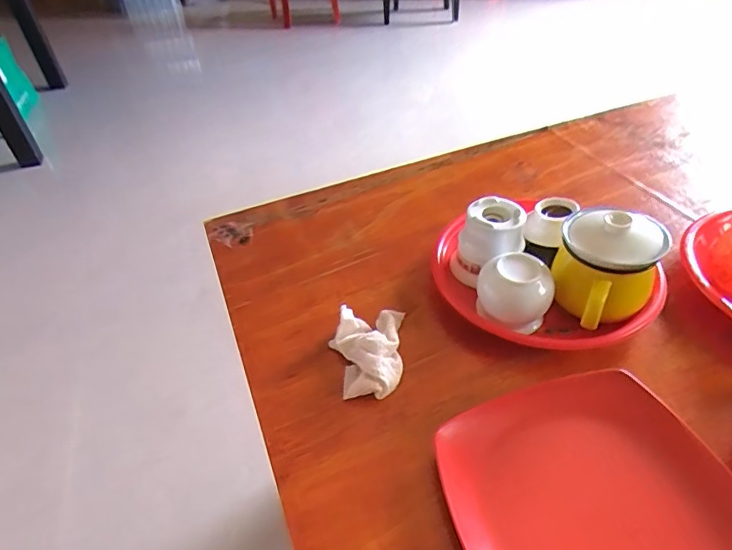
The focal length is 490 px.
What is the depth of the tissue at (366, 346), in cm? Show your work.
Opposite edges: (344, 304), (344, 400)
True size: about 9.6 cm
Size in the image = 400 - 304 = 96 px
Depth = focal length * true size / size in the image = 490 * 9.6 / 96 = 49.0 cm
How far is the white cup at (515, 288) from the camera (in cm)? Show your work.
Opposite edges: (520, 252), (520, 333)
True size: about 8.4 cm
Size in the image = 333 - 252 = 81 px
Depth = focal length * true size / size in the image = 490 * 8.4 / 81 = 50.8 cm
